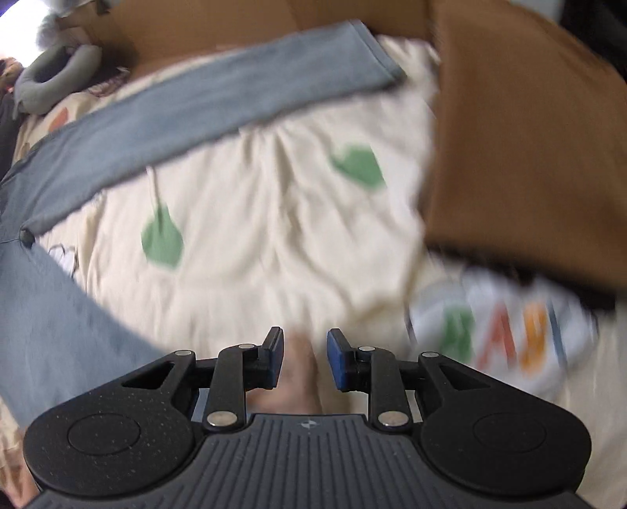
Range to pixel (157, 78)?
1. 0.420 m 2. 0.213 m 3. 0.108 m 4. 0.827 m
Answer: 1
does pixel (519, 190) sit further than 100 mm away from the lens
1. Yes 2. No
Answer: 1
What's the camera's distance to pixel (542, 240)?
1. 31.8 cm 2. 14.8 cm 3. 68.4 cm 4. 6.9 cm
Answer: 2
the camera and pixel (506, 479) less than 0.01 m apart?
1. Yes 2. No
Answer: 2
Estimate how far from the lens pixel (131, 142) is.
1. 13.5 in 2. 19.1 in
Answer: 1
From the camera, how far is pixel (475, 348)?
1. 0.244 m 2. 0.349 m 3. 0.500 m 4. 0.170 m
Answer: 4
